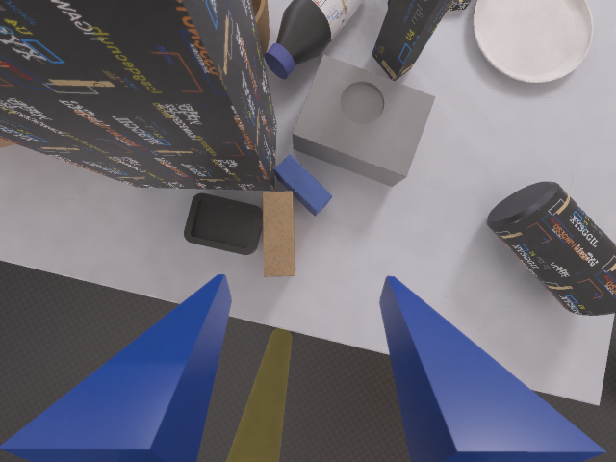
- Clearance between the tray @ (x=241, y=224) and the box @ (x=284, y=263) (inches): 0.2
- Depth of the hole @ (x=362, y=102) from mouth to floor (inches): 0.2
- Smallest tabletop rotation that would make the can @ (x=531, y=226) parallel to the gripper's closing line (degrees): 47
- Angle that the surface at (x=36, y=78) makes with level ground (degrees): 90
